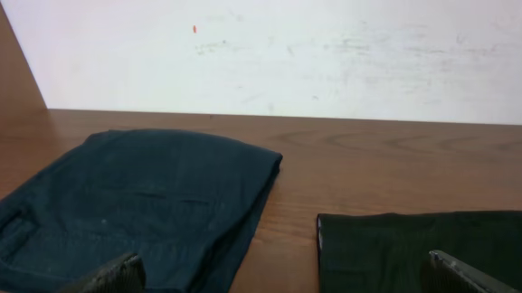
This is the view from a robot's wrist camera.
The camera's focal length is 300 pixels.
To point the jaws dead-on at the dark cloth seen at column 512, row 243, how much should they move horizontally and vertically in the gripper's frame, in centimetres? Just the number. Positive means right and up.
(+24.1, -14.0)
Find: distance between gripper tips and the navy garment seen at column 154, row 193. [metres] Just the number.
0.261
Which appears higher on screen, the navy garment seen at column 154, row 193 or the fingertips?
the navy garment seen at column 154, row 193
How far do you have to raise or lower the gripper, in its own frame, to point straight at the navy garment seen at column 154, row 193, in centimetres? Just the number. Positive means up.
-9.6
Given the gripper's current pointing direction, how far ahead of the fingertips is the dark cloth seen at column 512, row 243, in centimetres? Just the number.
16.9
